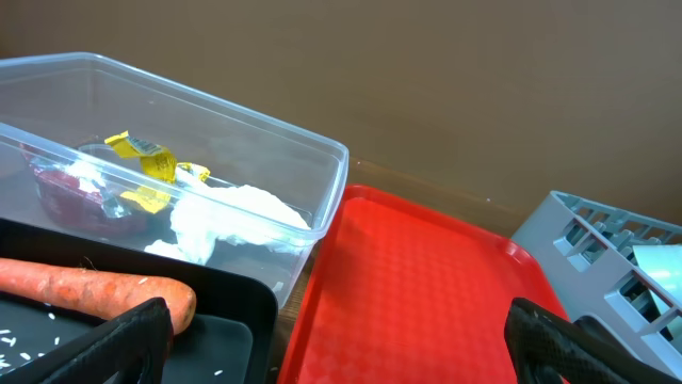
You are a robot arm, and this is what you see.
Projected onto the approach axis, the distance from the fingertips to the red tray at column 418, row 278 comes to 24 cm.
Measured sideways from the fingers, the position of the red tray is 9 cm to the right.
